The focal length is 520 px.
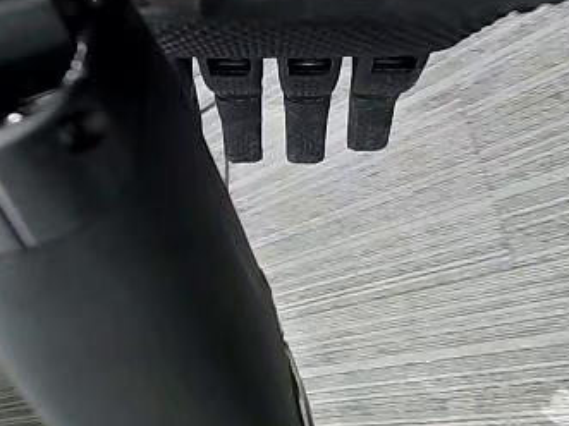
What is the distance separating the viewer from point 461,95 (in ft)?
2.075

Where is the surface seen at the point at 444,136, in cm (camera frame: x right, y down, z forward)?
(19.7, -9.5, 64.7)

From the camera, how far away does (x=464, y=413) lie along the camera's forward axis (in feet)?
2.118

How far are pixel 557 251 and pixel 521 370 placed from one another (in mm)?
143

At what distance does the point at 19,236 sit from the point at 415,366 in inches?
27.33

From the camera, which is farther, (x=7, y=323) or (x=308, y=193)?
(x=308, y=193)

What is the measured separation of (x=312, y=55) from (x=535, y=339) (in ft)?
1.946

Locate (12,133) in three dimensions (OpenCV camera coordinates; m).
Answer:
(-0.023, -0.007, 0.043)

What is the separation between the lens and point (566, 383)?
578 mm

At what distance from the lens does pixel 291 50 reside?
0.094m

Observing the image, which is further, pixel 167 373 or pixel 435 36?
pixel 435 36

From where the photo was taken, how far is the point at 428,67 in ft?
2.153

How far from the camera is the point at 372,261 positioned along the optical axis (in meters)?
0.716

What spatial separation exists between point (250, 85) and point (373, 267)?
1.991ft

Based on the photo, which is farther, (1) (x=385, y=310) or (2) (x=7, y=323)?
(1) (x=385, y=310)

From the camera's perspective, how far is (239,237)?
0.069 m

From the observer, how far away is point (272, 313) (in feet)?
0.250

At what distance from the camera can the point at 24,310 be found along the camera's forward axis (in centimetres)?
5.1

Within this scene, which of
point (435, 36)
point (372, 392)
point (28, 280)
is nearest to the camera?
point (28, 280)

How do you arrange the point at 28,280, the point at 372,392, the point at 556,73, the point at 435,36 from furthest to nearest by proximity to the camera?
the point at 372,392, the point at 556,73, the point at 435,36, the point at 28,280

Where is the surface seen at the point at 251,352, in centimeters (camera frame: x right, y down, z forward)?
(-0.4, 1.8, 6.7)

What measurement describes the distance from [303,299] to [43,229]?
0.759m

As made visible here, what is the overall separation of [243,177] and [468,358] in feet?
1.449
